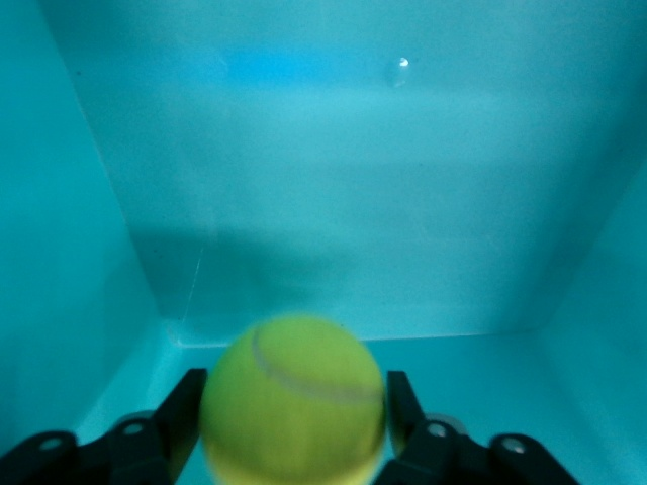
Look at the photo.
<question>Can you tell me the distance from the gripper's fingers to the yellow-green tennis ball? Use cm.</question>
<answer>Around 4.5 centimeters, I'd say.</answer>
